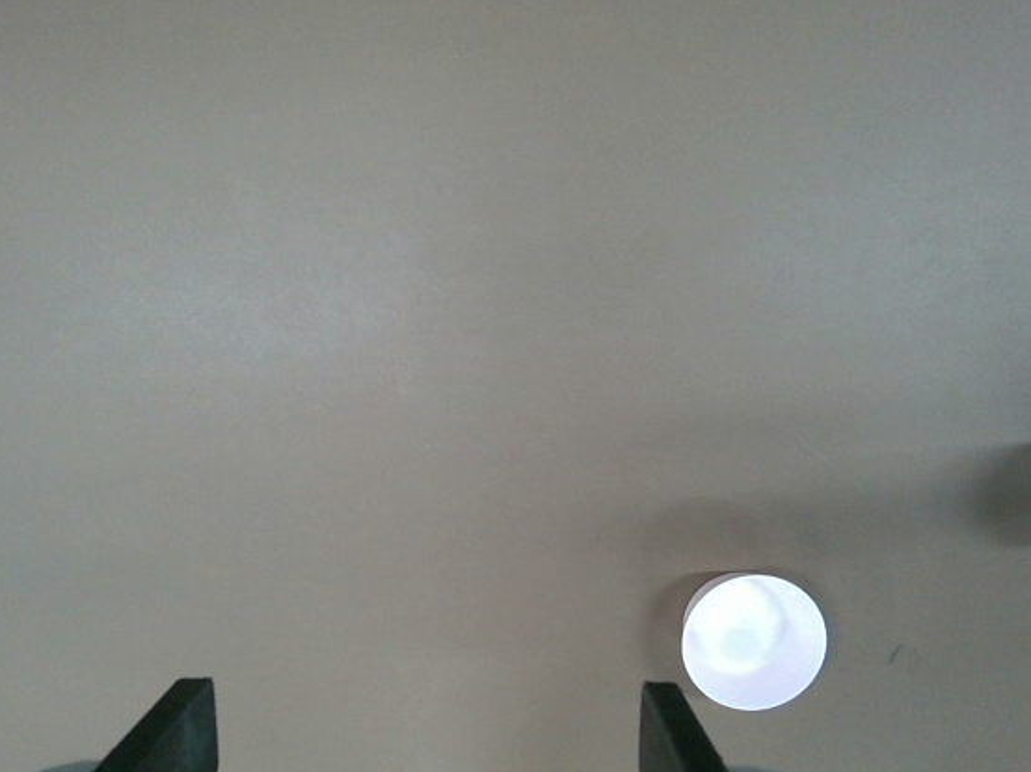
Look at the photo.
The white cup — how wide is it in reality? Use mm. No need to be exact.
121
